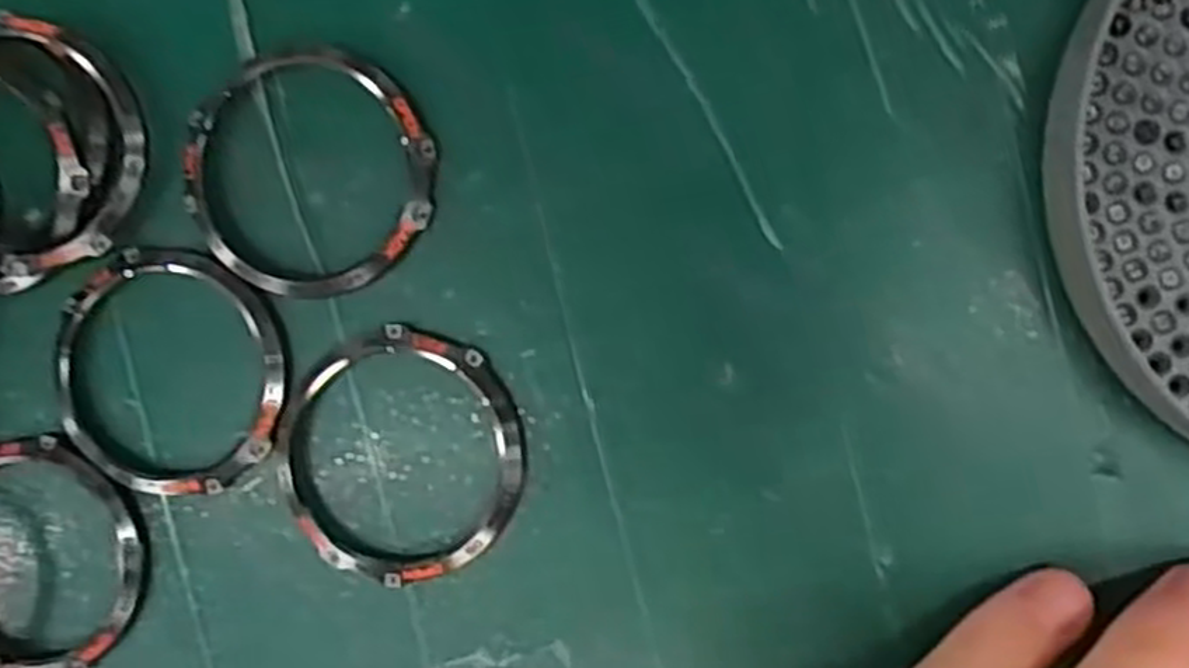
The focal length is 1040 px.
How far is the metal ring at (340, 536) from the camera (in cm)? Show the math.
Endpoints: (397, 323), (397, 587)
True size ≈ 5.0 cm
Size in pixels = 587 - 323 = 264 px
Distance from the camera = focal length · true size / size in pixels = 1040 · 5.0 / 264 = 19.7 cm
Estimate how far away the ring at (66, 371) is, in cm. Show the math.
Endpoints: (172, 249), (172, 495)
True size ≈ 4.8 cm
Size in pixels = 495 - 249 = 246 px
Distance from the camera = focal length · true size / size in pixels = 1040 · 4.8 / 246 = 20.3 cm
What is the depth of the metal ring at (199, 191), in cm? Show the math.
Endpoints: (182, 172), (437, 172)
True size ≈ 4.8 cm
Size in pixels = 437 - 182 = 255 px
Distance from the camera = focal length · true size / size in pixels = 1040 · 4.8 / 255 = 19.6 cm
